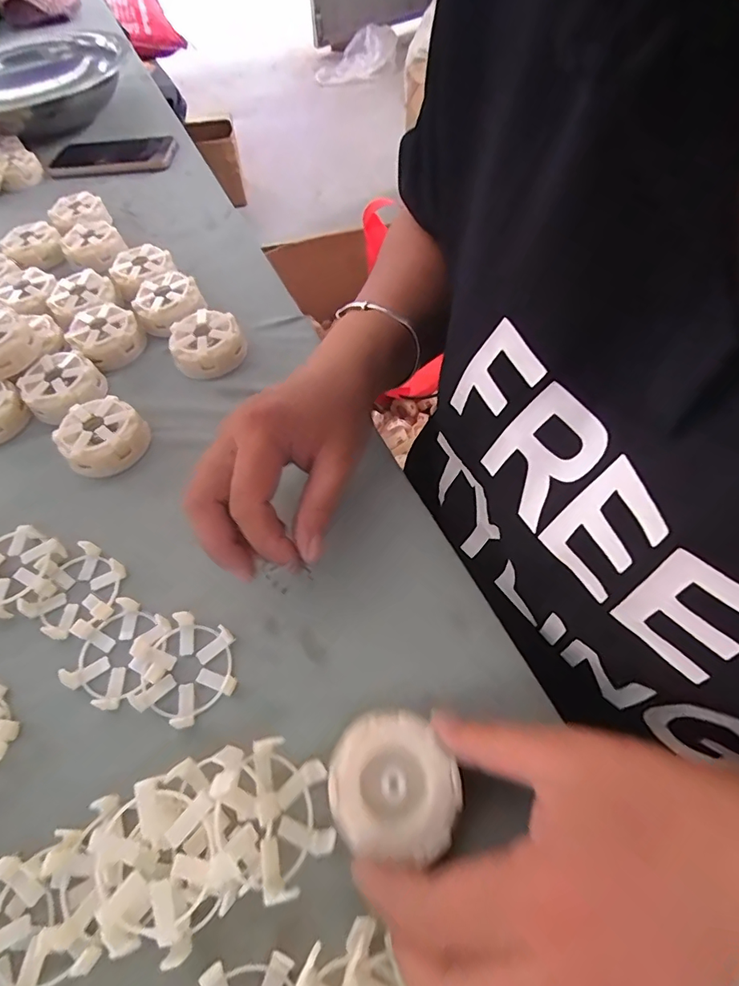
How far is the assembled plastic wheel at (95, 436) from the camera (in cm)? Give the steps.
Edge pixels: (70, 468), (135, 409)
Actual size ≈ 6.8 cm
Size in pixels = √((135 - 70)² + (468 - 409)²) = 88 px
Focal length ≈ 480 px
Distance = focal length × actual size / size in pixels = 480 × 6.8 / 88 = 37.1 cm
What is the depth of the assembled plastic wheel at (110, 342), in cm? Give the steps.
Edge pixels: (80, 311), (136, 358)
Actual size ≈ 6.7 cm
Size in pixels = √((136 - 80)² + (358 - 311)²) = 73 px
Distance = focal length × actual size / size in pixels = 480 × 6.7 / 73 = 44.1 cm
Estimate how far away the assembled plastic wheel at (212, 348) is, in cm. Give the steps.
Edge pixels: (168, 344), (247, 344)
Actual size ≈ 6.9 cm
Size in pixels = 247 - 168 = 79 px
Distance = focal length × actual size / size in pixels = 480 × 6.9 / 79 = 41.9 cm
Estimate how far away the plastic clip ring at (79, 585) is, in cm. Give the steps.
Edge pixels: (43, 634), (119, 561)
Actual size ≈ 6.7 cm
Size in pixels = √((119 - 43)² + (634 - 561)²) = 105 px
Distance = focal length × actual size / size in pixels = 480 × 6.7 / 105 = 30.6 cm
